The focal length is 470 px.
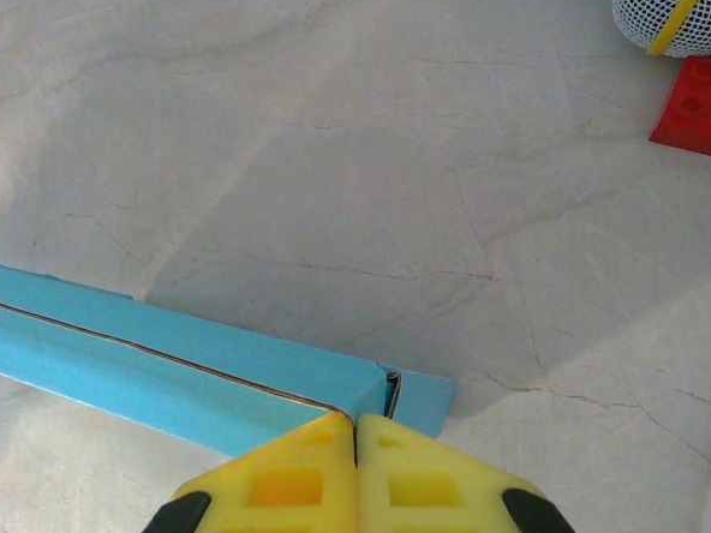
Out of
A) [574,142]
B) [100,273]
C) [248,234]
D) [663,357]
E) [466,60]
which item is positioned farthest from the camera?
[100,273]

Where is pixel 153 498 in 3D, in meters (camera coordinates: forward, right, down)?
(0.269, -0.117, 0.134)

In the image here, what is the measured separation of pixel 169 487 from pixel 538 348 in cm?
21.6

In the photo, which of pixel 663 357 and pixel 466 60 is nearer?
pixel 663 357

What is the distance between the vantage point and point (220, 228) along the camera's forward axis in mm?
283

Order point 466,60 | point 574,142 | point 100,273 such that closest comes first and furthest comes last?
1. point 574,142
2. point 466,60
3. point 100,273

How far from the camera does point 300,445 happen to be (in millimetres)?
77

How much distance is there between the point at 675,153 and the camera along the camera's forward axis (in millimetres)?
212

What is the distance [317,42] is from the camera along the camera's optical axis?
28.1 cm

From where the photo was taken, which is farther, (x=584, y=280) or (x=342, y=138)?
(x=342, y=138)

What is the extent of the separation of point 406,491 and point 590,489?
0.563 ft

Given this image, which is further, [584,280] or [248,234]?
[248,234]

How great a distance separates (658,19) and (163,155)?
27.5 centimetres

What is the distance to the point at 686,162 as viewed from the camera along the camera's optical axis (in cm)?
21.0

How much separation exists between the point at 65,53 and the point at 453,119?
30.4 cm

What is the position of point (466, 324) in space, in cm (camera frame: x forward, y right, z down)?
(22.9, 5.4, 2.8)

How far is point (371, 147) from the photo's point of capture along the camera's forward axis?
25.9 centimetres

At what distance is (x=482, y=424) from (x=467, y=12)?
213 millimetres

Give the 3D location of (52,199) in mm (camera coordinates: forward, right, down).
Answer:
(332, -218, -48)

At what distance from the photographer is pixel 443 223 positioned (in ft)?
0.788

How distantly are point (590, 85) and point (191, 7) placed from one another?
10.20 inches

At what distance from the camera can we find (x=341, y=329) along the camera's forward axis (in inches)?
9.80

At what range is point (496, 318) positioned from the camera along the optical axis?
0.739 ft
